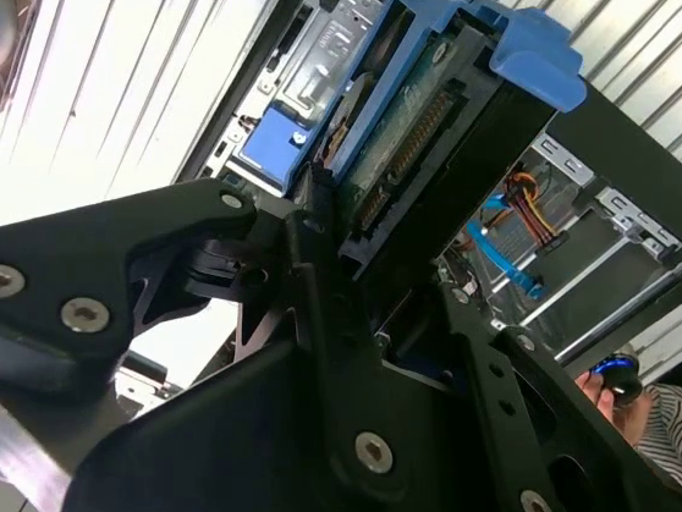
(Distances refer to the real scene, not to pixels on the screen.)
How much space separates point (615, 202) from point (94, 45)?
464 mm

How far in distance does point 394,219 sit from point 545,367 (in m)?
0.049

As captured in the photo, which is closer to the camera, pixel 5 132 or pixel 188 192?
pixel 188 192

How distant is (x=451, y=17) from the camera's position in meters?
0.115

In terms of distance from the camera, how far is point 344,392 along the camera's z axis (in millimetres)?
71

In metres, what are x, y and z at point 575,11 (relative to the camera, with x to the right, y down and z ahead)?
(0.205, -0.214, 0.419)

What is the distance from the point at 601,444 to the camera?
95 millimetres

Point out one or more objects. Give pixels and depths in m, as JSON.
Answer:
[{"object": "disk", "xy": [428, 133], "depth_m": 0.111}]

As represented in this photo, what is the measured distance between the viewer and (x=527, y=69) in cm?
9.7

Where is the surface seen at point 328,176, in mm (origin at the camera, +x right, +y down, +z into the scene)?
(-4, -25, 150)

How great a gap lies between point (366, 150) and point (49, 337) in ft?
0.331

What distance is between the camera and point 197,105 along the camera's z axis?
1.556ft

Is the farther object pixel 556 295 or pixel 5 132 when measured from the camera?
pixel 5 132

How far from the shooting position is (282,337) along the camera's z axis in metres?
0.088

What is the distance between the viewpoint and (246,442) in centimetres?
6.5

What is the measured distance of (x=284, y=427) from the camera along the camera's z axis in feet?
0.231

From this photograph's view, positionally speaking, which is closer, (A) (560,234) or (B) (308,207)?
(B) (308,207)
